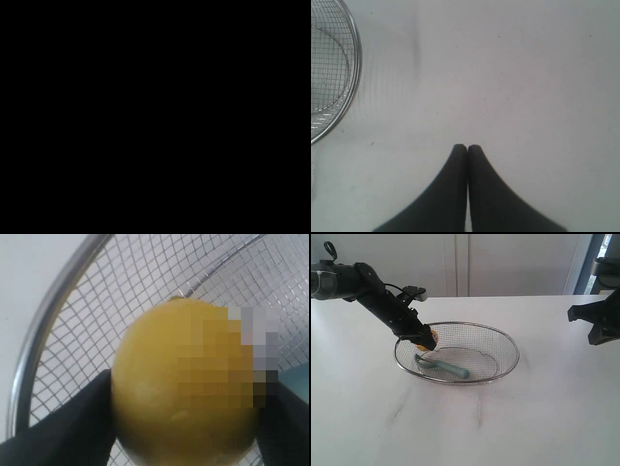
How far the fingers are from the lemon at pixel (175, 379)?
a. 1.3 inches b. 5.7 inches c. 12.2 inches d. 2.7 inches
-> a
